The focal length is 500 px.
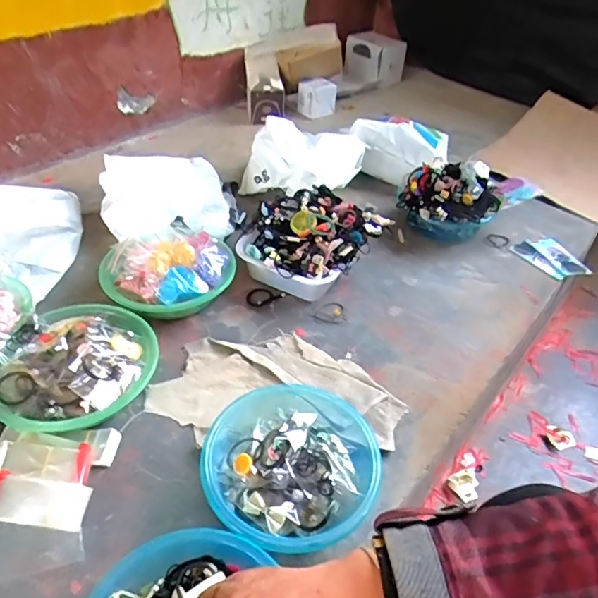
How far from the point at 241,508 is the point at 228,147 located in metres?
1.214

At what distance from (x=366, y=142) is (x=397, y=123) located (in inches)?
3.85

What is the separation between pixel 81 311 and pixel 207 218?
1.270 feet

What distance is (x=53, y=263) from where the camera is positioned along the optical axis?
1.016 meters

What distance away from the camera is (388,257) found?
1.095 m

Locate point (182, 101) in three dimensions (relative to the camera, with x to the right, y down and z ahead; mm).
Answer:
(-379, -645, 1626)

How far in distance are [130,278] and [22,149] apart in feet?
2.160

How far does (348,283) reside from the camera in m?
1.004

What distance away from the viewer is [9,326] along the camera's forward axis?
0.775m

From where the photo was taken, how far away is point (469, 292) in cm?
102.8

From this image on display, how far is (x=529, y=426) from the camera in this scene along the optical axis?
1.008 metres

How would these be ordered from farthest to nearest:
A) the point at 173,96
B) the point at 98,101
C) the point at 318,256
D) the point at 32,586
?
the point at 173,96 → the point at 98,101 → the point at 318,256 → the point at 32,586

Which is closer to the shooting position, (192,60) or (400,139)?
(400,139)

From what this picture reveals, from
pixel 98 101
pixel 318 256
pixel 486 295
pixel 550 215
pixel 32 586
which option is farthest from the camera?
pixel 98 101

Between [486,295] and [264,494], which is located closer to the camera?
[264,494]

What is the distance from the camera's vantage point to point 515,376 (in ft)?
3.569

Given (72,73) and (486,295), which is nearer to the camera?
(486,295)

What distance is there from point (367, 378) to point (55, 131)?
1099mm

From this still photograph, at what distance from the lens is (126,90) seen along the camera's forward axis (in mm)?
1456

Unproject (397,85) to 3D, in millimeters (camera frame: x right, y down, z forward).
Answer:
(399, -864, 2019)

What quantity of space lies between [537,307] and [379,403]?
0.422m

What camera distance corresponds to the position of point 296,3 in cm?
184.7

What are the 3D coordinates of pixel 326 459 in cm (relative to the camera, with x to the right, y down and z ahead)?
(3.6, 21.0, 65.4)
